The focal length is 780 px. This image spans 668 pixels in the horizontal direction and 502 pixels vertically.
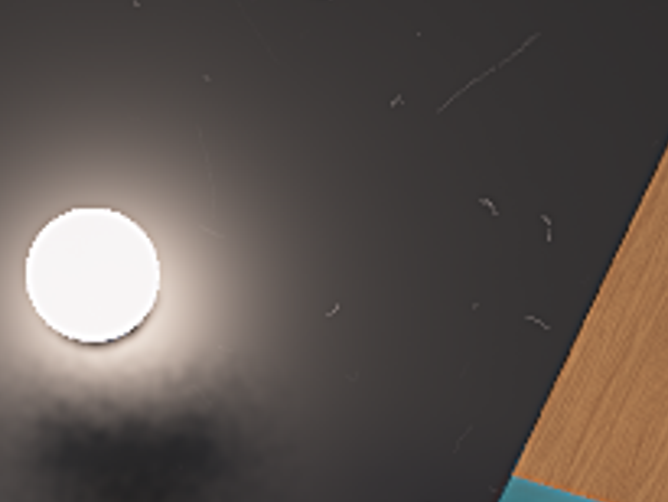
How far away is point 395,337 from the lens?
0.907 feet

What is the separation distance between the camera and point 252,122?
0.272 m

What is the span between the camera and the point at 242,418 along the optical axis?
0.847ft

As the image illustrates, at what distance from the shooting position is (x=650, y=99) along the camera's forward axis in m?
0.312

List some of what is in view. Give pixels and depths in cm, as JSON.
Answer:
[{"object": "cylinder", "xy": [92, 275], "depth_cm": 22.4}]

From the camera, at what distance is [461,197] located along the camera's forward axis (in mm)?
289

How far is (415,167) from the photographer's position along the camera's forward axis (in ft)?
0.938

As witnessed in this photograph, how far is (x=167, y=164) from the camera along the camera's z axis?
10.33 inches
